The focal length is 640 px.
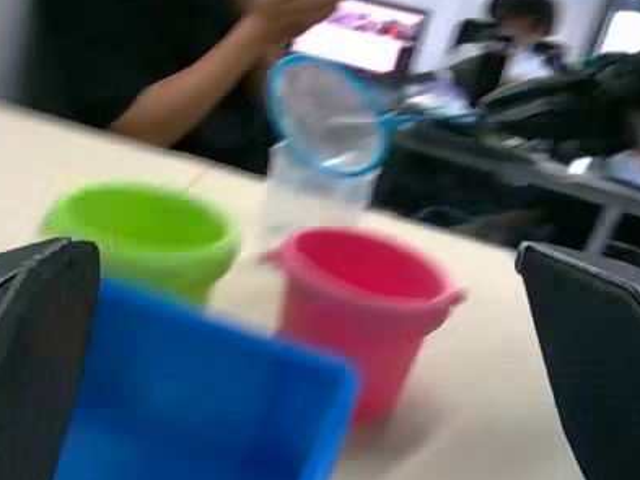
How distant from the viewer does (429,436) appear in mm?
424

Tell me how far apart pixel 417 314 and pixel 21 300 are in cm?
32.9

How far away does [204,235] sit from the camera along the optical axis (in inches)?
17.65

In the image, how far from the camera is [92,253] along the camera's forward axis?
97mm

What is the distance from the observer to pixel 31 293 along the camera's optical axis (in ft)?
0.23

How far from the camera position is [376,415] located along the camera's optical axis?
0.43m

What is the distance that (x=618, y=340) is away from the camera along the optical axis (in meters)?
0.08

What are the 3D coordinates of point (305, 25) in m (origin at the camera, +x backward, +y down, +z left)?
(-0.951, -0.322, 0.024)

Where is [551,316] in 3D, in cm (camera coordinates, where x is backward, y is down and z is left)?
(-9.5, 1.1, -3.3)

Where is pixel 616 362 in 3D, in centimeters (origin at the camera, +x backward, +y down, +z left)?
(-7.7, 1.4, -3.5)

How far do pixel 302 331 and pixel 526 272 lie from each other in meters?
0.30

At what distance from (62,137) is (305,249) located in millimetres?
510

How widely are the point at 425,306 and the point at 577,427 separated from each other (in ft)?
1.00

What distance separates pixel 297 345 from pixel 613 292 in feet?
0.91

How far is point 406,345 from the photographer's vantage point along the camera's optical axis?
399 millimetres

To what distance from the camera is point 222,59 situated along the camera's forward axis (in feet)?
3.12

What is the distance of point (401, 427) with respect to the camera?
1.395ft
